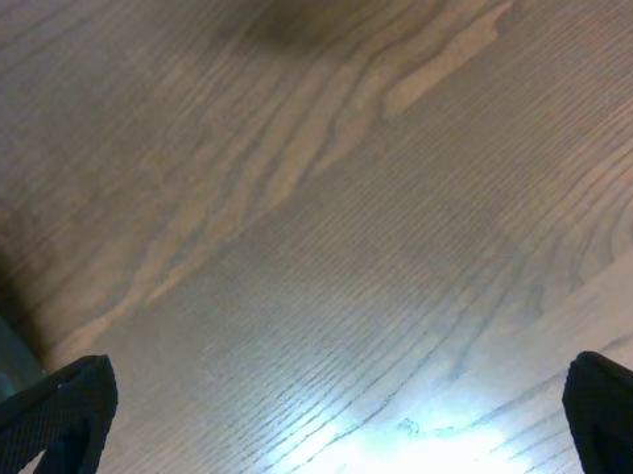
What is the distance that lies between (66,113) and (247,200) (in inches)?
5.87

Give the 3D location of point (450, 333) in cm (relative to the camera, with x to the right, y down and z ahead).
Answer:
(9.7, 7.0, 30.5)

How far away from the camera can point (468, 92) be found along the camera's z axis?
29.8cm

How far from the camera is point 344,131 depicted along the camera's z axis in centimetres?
30.7

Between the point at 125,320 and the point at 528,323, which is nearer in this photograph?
the point at 528,323

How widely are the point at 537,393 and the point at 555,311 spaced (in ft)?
0.201

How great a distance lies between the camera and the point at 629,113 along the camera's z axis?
0.947ft

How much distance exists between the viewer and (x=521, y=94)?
0.295m

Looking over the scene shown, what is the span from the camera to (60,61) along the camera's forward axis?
0.322 meters

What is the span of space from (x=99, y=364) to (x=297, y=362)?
0.238 metres

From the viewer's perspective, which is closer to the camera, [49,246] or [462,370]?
[462,370]

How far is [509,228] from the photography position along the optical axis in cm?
29.9

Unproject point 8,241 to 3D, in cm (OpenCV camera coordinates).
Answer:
(-23.0, 0.3, 33.1)

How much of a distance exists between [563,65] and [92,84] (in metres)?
0.341

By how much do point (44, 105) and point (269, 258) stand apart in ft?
0.662

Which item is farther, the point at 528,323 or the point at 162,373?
the point at 162,373

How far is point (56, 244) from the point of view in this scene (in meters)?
0.328

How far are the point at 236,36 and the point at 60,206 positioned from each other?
0.594ft

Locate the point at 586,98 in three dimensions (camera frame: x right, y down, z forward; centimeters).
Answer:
(19.2, -9.9, 29.1)

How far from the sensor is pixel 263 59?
31.0cm

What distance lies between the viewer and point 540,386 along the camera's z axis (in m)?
0.301
